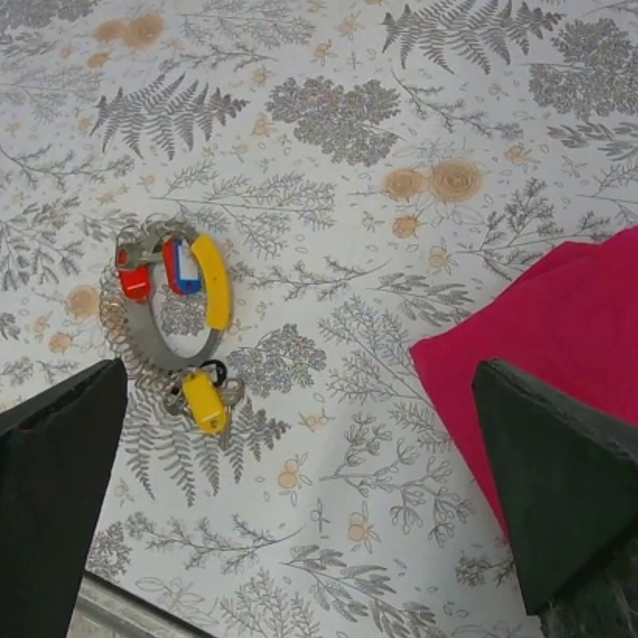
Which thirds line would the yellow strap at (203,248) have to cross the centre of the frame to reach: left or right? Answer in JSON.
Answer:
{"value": "right"}
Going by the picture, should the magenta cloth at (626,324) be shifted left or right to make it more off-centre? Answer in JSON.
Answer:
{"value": "right"}
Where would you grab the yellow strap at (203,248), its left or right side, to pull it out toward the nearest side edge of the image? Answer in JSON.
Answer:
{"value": "left"}
